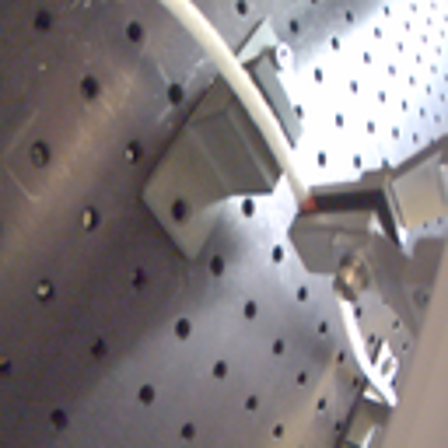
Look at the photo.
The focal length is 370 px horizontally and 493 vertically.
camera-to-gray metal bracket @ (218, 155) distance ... 139 mm
